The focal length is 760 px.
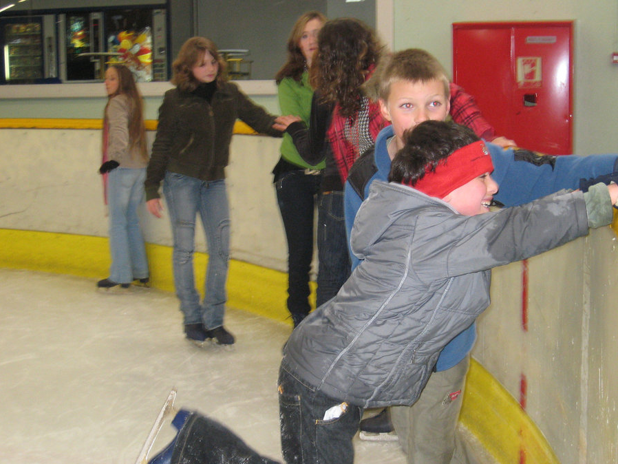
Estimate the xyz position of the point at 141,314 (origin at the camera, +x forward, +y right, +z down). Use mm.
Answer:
(4153, -913, 448)

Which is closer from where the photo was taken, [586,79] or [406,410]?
[406,410]

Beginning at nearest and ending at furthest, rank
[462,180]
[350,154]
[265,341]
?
[462,180], [350,154], [265,341]

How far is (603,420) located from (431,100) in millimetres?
768

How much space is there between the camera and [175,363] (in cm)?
335

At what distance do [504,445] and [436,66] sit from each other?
1.19 m

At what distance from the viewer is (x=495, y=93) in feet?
18.3

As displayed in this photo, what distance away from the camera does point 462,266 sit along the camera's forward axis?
1.31 meters

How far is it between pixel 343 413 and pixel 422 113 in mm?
679

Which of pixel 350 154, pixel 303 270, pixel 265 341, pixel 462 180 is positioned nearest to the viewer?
pixel 462 180

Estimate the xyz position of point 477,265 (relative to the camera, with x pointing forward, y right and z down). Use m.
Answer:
(1.31, 0.29, 0.06)

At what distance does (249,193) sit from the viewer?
422 centimetres

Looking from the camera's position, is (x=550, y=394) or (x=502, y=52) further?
(x=502, y=52)

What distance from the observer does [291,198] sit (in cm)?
290

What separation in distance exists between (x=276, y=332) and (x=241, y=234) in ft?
2.46

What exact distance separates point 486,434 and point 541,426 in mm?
511

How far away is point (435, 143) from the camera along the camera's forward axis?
1.39 meters

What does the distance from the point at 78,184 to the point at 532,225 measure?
4.43 metres

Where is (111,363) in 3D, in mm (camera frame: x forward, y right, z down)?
(3384, -875, 582)

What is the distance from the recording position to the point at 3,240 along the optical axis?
5.40 m

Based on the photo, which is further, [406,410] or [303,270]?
[303,270]

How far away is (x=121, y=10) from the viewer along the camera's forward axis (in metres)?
8.99

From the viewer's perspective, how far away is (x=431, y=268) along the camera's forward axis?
1.33 m
